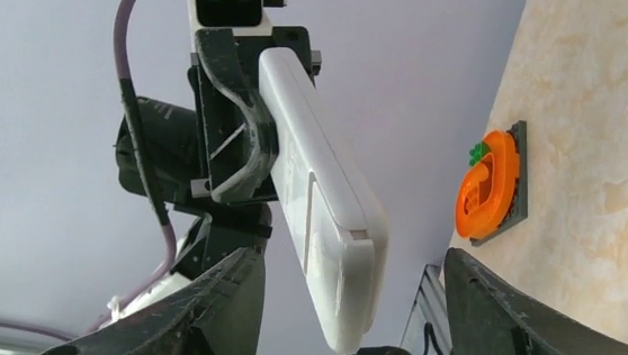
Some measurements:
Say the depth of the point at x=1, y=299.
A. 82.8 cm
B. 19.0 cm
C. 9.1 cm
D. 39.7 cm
A.
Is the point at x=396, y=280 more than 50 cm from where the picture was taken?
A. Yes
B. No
A.
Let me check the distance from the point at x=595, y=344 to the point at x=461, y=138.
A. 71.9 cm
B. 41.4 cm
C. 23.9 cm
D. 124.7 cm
A.
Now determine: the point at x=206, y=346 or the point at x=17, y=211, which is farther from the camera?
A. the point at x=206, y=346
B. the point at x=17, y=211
B.
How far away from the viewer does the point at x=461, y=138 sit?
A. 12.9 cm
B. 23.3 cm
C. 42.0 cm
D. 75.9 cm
D.
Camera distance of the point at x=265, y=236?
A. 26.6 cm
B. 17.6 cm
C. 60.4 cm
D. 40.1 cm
D.
